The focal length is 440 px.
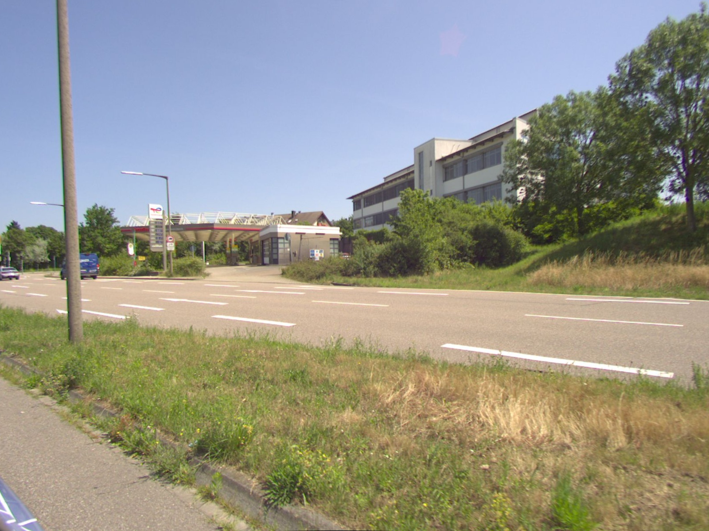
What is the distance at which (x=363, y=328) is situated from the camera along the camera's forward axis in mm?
9280

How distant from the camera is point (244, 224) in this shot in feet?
231

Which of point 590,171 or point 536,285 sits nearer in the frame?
point 536,285

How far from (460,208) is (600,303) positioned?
105 feet

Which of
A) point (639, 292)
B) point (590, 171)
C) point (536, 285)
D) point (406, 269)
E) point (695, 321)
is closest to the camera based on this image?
point (695, 321)

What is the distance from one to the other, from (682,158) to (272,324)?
21.7 meters

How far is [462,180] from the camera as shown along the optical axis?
56600 millimetres

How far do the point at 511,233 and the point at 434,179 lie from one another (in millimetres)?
25995

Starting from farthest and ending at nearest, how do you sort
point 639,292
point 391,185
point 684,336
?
point 391,185
point 639,292
point 684,336

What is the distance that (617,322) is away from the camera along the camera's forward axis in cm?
899

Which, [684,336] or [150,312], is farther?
[150,312]

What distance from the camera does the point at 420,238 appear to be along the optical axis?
2405 cm

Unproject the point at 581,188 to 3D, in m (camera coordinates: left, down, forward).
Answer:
(-14.76, -4.89, 29.22)

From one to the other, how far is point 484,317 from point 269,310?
639 cm

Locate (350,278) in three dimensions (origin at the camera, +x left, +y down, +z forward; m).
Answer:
(0.22, 0.77, 25.59)

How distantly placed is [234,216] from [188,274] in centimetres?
2212

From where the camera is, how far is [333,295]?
17.5m

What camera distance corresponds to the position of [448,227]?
30986 millimetres

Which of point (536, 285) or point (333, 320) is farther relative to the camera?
point (536, 285)

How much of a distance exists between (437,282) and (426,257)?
4.17m

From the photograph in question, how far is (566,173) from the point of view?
32.0 meters

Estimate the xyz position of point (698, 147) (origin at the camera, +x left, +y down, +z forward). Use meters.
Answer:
(-15.71, -5.25, 20.66)

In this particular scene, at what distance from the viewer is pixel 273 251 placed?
1931 inches
